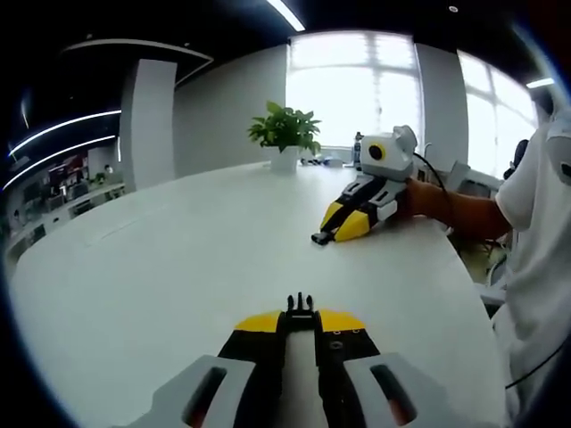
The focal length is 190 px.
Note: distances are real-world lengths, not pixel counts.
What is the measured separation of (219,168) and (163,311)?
9.494ft

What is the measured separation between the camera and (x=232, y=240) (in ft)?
0.800

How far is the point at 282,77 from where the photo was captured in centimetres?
190.9

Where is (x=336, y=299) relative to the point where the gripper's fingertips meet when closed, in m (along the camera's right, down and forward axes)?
(0.039, 0.013, 0.023)

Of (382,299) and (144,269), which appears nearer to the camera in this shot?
(382,299)

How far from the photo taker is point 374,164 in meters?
0.259

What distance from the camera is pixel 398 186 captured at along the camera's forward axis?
0.246 meters

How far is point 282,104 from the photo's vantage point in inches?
80.95

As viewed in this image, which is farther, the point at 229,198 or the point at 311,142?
the point at 311,142

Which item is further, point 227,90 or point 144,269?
point 227,90

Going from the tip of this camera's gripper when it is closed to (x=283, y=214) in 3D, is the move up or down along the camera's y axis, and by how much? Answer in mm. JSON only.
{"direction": "up", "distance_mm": 67}

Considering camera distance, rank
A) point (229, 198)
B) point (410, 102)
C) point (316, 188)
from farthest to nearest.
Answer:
point (410, 102) > point (316, 188) > point (229, 198)

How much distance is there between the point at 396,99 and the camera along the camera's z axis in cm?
161.6

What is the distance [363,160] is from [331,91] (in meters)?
2.251

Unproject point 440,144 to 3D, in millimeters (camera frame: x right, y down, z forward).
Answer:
(1672, -911, 1525)

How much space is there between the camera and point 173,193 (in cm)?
53.3

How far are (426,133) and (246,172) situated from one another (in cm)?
200.3

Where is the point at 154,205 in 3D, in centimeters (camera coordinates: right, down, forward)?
(-38.6, -5.1, 42.1)

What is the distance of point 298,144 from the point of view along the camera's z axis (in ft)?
2.774

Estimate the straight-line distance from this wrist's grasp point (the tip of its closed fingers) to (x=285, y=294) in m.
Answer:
0.031

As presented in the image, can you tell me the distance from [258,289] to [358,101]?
2.387 meters

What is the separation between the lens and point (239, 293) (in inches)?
5.99

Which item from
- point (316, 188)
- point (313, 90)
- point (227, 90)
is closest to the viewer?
point (316, 188)

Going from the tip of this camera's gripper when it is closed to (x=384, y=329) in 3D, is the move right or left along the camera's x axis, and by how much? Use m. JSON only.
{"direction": "right", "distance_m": 0.069}

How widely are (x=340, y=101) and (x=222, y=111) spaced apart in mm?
1683

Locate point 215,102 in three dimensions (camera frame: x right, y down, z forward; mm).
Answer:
(-1200, -1869, 2278)

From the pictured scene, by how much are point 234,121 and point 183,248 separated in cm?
266.5
